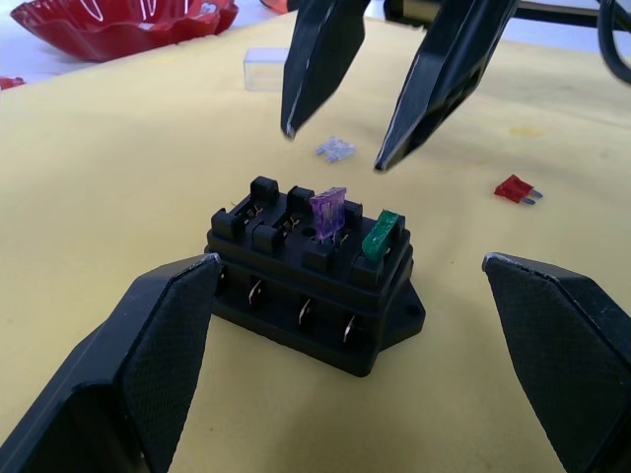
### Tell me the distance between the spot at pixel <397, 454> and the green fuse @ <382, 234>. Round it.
6 cm

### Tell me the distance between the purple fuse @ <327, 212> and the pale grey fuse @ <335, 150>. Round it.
11 cm

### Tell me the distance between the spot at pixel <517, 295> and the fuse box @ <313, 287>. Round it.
6 cm

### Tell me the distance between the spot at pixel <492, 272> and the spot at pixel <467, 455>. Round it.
5 cm

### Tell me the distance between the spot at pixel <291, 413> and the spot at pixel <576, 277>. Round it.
8 cm

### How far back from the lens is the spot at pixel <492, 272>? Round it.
10 cm

